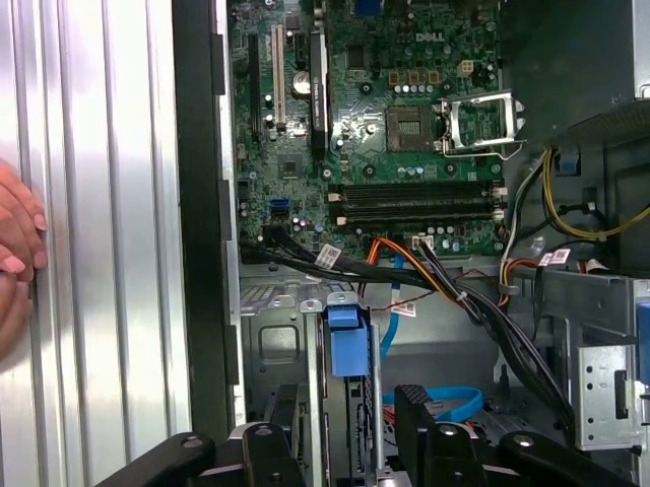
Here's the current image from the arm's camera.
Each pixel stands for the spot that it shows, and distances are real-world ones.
How far are pixel 578,163 and pixel 93,417 from each other? Tell me briefly.
The Euclidean distance from pixel 578,163 to pixel 93,417 measures 20.5 inches.
How far are pixel 531,21 and the disk at 345,336 from each other? Use a full sentence.
The Euclidean distance from pixel 531,21 to the disk at 345,336 measures 12.0 inches.
How far are pixel 34,417 and pixel 335,415 from each other? Tell me briefly.
The Euclidean distance from pixel 34,417 to pixel 335,415 measures 12.4 inches.
How far are pixel 316,328 and pixel 124,284 from each other? Tell me briefly.
The Euclidean distance from pixel 316,328 to pixel 124,284 measures 9.2 inches.
distance camera the disk at 345,336
Use a full sentence.
In this image, the depth of the disk at 345,336 is roughly 8.9 inches.
Work out how far pixel 34,417 is from the camera's viewpoint. Tell me briefly.
The distance from the camera to pixel 34,417 is 14.6 inches.
